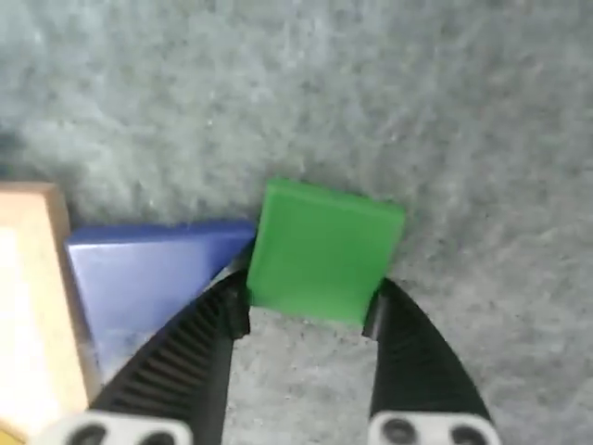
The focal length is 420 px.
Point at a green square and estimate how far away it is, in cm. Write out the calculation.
Pixel: (326, 243)
Endpoints: (256, 240), (387, 268)
Span in the image = √((387 − 256)² + (268 − 240)²) = 134 px
Real span ≈ 3.4 cm
Depth = focal length × real span ÷ span in the image = 420 × 3.4 ÷ 134 = 10.7 cm
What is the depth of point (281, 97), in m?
0.100
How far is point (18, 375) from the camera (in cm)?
13.0
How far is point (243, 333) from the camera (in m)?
0.108
